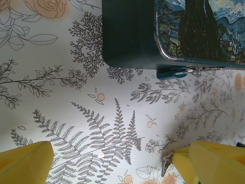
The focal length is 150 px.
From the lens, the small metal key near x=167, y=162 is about 20.2 cm away.
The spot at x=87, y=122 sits 13.9 cm from the camera.
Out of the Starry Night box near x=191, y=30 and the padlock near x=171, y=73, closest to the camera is the Starry Night box.
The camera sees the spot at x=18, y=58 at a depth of 10.8 cm.
